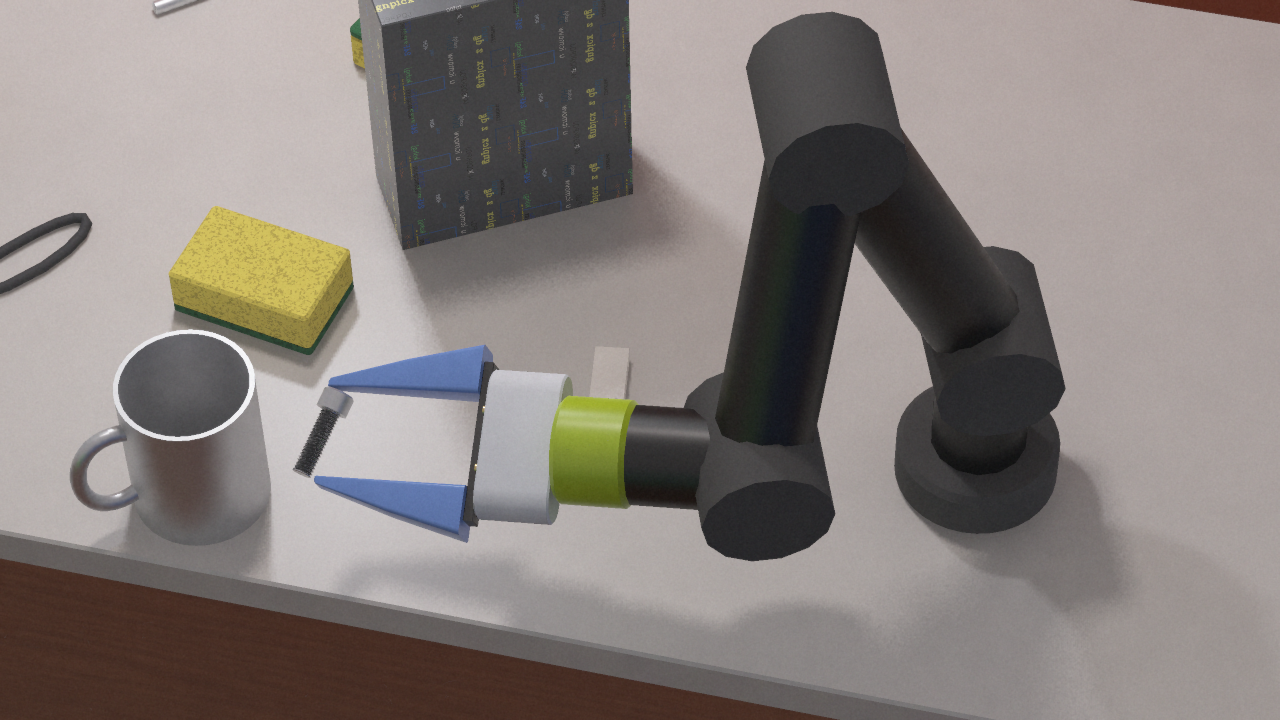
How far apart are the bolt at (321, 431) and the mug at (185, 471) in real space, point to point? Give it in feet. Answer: 0.3
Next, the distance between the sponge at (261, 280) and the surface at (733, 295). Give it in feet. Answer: 1.0
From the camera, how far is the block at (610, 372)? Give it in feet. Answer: 7.4
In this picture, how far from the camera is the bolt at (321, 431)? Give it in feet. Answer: 6.9
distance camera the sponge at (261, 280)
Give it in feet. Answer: 7.4
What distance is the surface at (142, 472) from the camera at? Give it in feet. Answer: 7.0
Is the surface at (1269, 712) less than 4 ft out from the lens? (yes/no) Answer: No.
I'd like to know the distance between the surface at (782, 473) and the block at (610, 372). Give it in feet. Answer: 0.9
